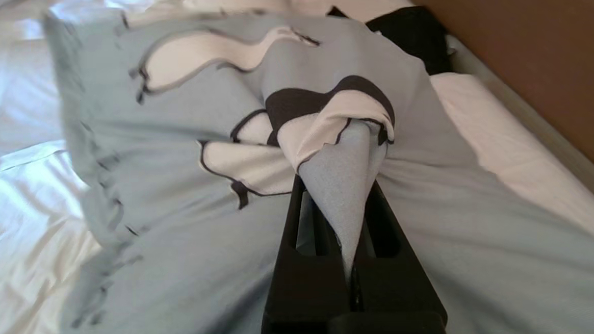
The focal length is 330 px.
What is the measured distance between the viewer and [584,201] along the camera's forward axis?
692 millimetres

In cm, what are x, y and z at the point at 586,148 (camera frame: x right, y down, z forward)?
(69.8, -4.5, 76.0)

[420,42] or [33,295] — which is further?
[420,42]

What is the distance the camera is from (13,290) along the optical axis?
2.141 ft

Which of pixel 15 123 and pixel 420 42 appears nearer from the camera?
pixel 15 123

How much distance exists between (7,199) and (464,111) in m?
1.200

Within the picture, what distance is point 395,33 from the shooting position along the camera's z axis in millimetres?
1205

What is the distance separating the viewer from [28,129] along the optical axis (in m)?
0.851

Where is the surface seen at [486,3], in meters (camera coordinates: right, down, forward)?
(0.585, -0.505, 0.993)

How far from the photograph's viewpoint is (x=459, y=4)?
1.101 meters

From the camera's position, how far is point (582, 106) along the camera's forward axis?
0.750 m

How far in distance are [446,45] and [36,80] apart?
130.7cm

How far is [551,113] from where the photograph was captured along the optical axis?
829 millimetres

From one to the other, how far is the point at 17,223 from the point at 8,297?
18.8 cm

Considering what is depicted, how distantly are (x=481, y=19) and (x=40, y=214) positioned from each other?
52.52 inches

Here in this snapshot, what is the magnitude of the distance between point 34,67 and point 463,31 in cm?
127.7

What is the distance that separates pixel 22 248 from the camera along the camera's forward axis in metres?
0.719

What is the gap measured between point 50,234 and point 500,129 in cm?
113.2

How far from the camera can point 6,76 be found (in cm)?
84.6

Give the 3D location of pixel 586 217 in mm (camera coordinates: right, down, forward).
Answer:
(604, 107, 657)
